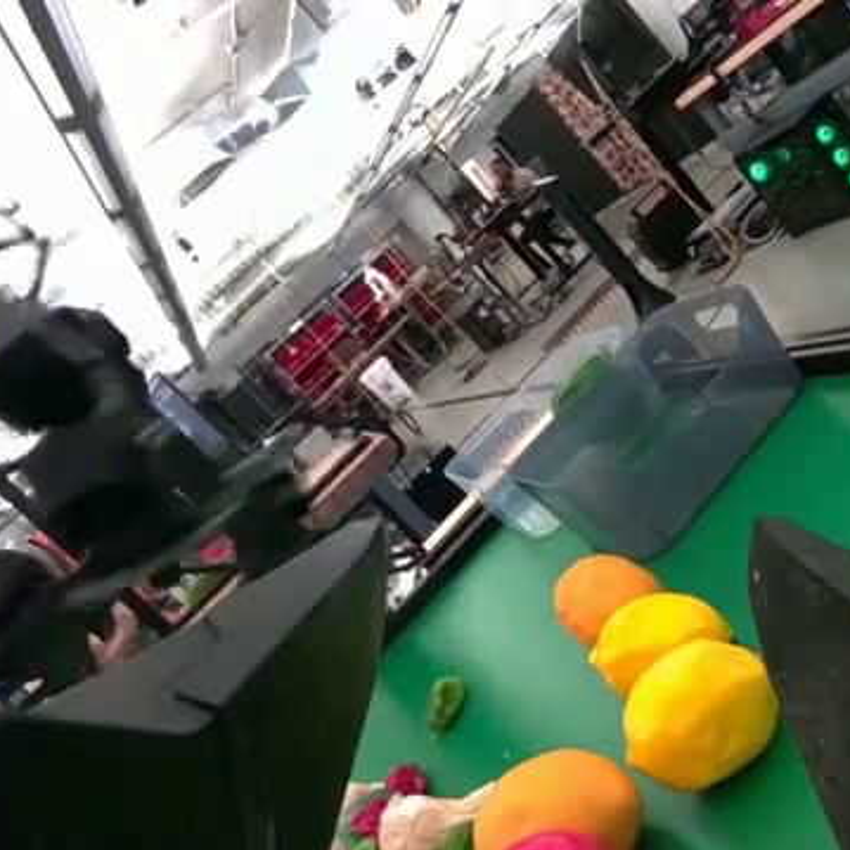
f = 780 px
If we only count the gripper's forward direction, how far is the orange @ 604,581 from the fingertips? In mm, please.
290 millimetres
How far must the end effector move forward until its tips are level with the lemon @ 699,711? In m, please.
0.155 metres
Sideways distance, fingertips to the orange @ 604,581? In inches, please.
right: 2.0 inches
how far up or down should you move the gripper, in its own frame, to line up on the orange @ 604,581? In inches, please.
down: 7.3 inches
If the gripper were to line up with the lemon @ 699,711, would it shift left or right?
right
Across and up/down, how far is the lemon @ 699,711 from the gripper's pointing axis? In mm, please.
right: 71 millimetres; down: 163 millimetres
